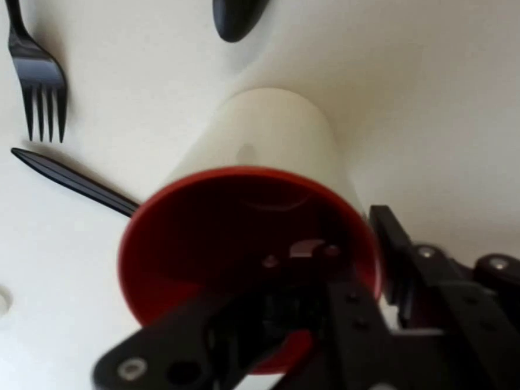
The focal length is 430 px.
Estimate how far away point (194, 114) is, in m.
0.229
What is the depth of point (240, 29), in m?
0.197
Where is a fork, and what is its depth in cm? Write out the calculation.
Location: (40, 74)
Endpoints: (13, 63), (51, 55)
Apparent size = √((51 - 13)² + (63 - 55)²) = 39 px
Real size ≈ 2.0 cm
Depth = focal length × real size / apparent size = 430 × 2.0 / 39 = 22.1 cm
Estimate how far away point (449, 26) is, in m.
0.200
